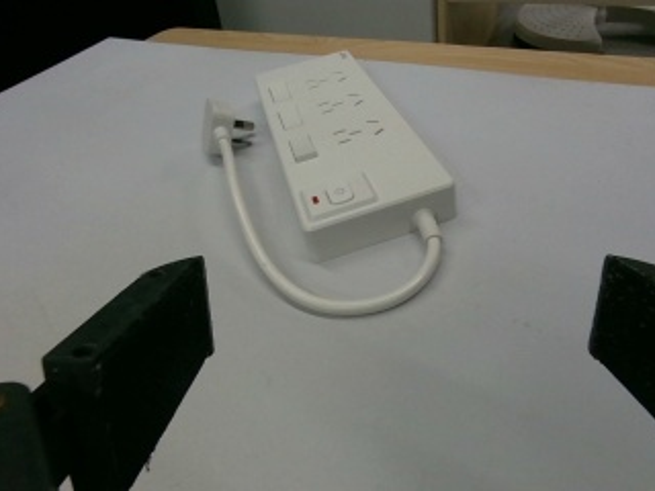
Pixel <653, 221> and pixel <9, 314> differ in depth, and the closer of them is pixel <653, 221>.
The estimated depth of pixel <426, 371> from the camera is 18.8 cm.
The distance from the camera to pixel <465, 207> is 25.5 cm.
From where the picture was taken, pixel <432, 283> is about 22.0 cm away.
Of pixel <461, 289> and pixel <346, 414>, the camera is closer to pixel <346, 414>.
The Euclidean distance from pixel <465, 207> to pixel <653, 221> measures 9.7 cm.
